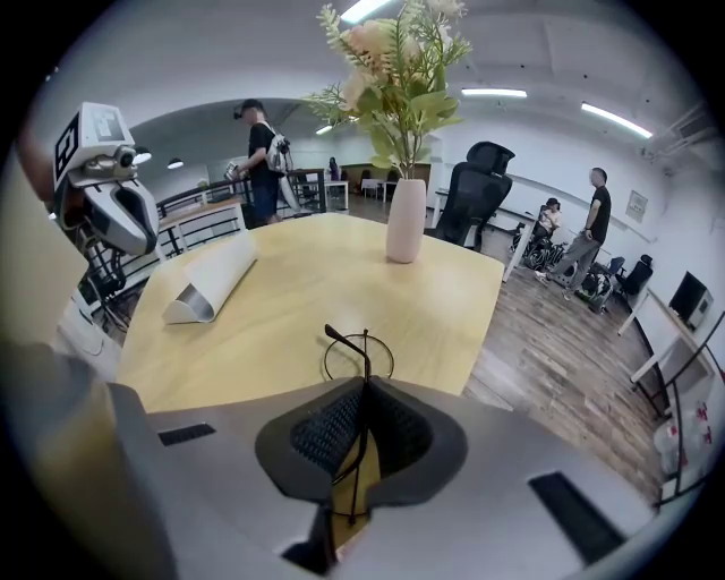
Input: Need the closer of the point at 288,385 and the point at 389,299 to the camera. Answer in a sentence.
Output: Between the point at 288,385 and the point at 389,299, the one that comes first in depth is the point at 288,385.
Input: Tell me the distance from the viewpoint to the point at 497,164. Answer in a sentence.
Output: Looking through the camera, the point at 497,164 is about 73.3 centimeters away.
Input: Not the pixel distance, the real one: how far is the point at 450,156 from the point at 389,299? Answer in a sentence.
Output: Going straight from the point at 450,156 to the point at 389,299 covers 569.8 centimeters.
Input: Find the distance between the point at 314,186 and the point at 288,385. Answer in a sentence.
Output: The straight-line distance between the point at 314,186 and the point at 288,385 is 361.5 centimeters.
Input: Check whether the distance from the camera to the point at 450,156 is below 300 centimeters. Write 1 for yes and 0 for no.
Output: 0
